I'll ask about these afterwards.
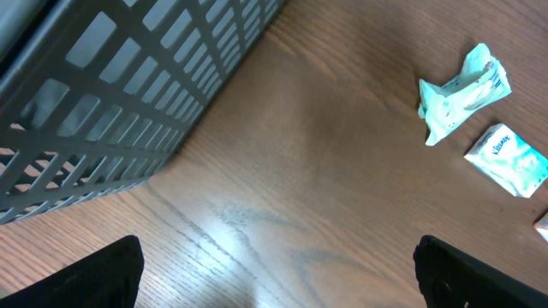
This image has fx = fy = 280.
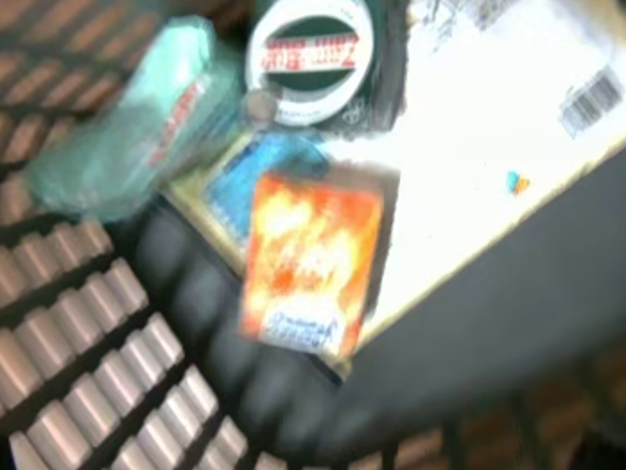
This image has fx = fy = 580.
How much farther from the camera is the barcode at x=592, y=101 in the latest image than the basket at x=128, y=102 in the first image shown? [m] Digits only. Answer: 0.066
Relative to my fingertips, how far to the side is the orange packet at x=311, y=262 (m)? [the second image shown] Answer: 0.010 right
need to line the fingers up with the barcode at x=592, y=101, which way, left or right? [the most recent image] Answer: right
